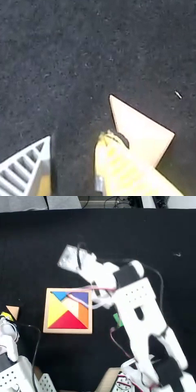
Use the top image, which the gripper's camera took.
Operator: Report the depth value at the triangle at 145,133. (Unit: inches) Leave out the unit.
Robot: 7
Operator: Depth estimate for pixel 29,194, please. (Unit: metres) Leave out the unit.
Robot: 0.10
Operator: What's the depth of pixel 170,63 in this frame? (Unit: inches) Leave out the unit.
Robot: 7
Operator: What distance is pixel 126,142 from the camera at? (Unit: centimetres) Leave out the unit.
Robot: 16
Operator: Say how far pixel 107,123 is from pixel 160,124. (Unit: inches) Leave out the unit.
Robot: 1
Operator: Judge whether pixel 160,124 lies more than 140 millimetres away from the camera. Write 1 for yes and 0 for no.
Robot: 1
